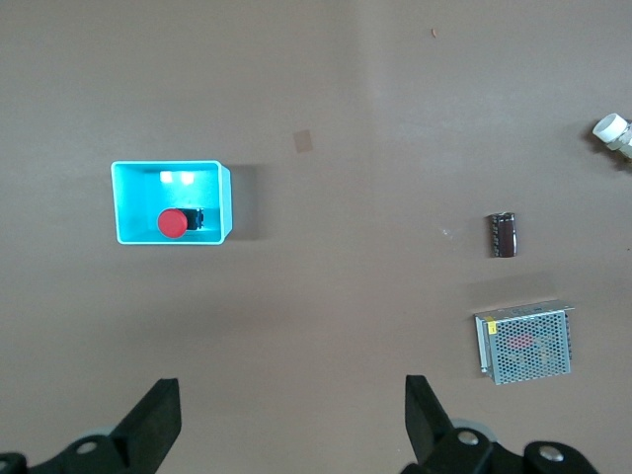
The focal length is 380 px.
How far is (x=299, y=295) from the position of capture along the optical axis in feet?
1.91

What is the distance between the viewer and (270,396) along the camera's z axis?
0.61 m

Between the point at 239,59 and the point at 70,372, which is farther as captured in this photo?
the point at 70,372

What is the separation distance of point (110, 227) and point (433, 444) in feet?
1.92

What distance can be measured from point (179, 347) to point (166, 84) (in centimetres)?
39.5

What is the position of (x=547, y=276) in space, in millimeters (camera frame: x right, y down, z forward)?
(339, 52, 564)

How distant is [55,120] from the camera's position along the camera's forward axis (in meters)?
0.55

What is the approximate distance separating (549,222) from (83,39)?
715 mm

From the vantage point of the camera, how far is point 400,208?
1.825 feet

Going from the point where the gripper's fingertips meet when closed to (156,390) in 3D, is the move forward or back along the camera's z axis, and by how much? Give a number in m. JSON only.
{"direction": "back", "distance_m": 0.025}

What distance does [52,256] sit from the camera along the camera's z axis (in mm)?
586

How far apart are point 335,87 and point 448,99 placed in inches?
6.26

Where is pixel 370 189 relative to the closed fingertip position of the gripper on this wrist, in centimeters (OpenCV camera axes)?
(8.5, -13.8, 38.9)

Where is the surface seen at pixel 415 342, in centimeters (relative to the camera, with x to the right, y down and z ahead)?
(14.8, 15.5, 58.7)

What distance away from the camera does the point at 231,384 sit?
0.61 metres

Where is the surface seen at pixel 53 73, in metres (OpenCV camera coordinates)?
(-0.380, -0.240, 0.543)

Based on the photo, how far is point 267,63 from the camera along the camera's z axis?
20.92 inches

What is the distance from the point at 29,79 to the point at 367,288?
57.7cm

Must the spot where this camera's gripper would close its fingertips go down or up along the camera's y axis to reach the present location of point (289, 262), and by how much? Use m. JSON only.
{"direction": "up", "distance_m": 0.031}

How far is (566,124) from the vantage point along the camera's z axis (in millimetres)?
530

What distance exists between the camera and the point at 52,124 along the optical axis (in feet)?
1.82

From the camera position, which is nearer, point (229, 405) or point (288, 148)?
point (288, 148)

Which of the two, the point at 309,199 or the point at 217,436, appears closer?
the point at 309,199

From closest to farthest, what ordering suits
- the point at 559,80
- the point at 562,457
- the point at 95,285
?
1. the point at 562,457
2. the point at 559,80
3. the point at 95,285

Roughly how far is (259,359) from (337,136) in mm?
360

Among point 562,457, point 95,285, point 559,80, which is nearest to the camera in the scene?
point 562,457

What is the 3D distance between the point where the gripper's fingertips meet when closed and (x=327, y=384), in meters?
0.47
